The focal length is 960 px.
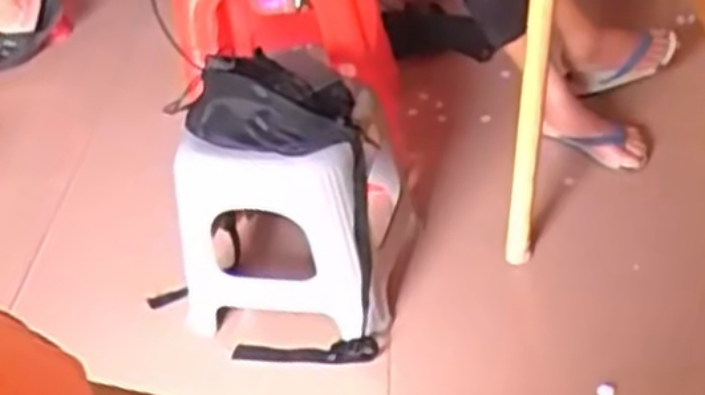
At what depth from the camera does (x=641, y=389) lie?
149.7 centimetres

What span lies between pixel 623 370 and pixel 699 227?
30.0cm

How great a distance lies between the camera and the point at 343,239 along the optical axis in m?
1.393

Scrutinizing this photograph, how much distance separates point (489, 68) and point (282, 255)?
2.224ft

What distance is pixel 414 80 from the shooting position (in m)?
2.101

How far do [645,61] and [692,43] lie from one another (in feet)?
1.244

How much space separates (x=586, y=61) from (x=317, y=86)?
2.307ft

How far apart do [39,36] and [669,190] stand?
1.460 metres

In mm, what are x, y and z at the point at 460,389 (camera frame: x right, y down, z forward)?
(174, 307, 1559)

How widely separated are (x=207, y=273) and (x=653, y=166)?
32.77 inches

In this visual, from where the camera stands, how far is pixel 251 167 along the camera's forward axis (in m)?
1.364

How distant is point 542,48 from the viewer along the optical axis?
144.3 centimetres

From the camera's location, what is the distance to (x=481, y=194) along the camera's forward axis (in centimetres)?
173.7

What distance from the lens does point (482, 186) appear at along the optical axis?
174.8 cm

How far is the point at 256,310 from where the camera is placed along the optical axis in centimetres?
146.3

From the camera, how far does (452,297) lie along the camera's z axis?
1646 millimetres

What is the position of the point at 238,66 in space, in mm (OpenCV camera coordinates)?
(-161, -188, 1402)

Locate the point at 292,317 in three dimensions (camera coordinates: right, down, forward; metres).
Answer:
(-0.083, 0.173, 1.444)
